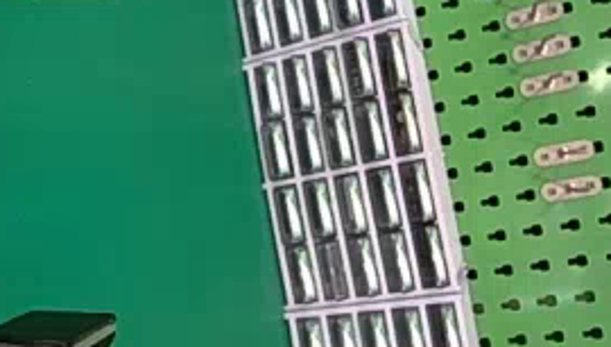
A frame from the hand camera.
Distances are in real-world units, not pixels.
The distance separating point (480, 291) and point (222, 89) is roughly forty-six centimetres.
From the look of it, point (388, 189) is fifty-nine centimetres from the camera.
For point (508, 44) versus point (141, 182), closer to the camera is point (141, 182).
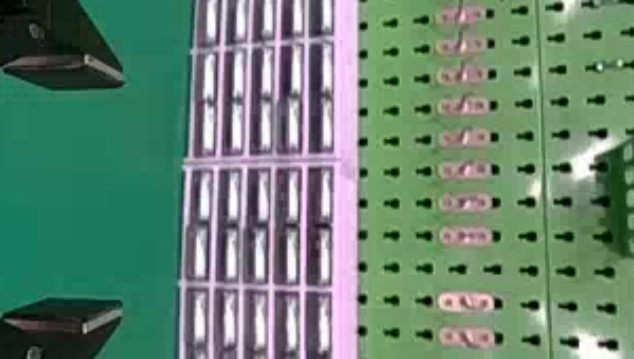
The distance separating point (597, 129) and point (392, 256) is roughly thirty-five centimetres.
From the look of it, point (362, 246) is seventy-two centimetres from the camera.
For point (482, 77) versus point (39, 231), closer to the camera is point (39, 231).
